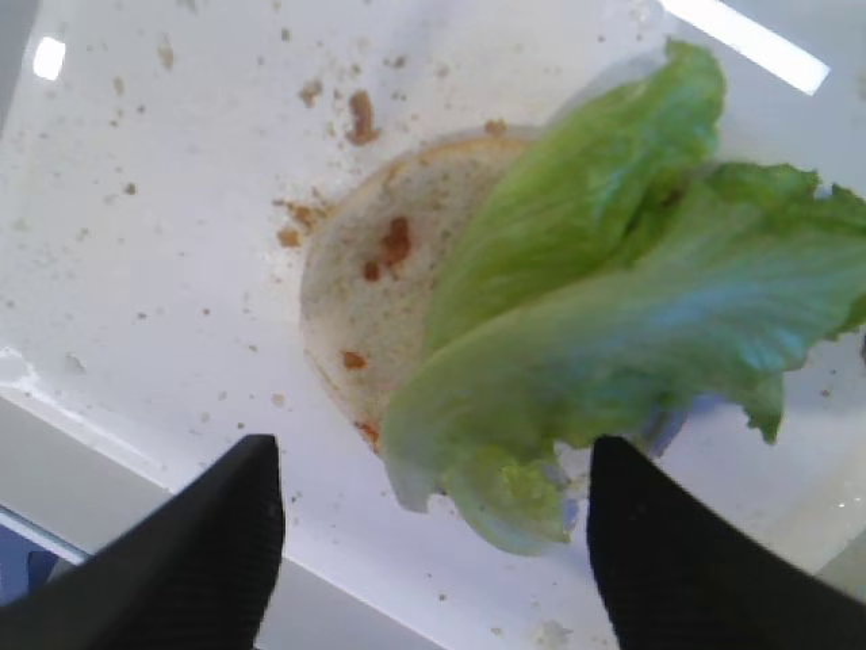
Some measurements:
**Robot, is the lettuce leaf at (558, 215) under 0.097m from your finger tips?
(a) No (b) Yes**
(b) Yes

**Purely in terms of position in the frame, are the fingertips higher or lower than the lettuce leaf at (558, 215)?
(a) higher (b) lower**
(b) lower

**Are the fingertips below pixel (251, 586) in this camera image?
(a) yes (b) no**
(b) no

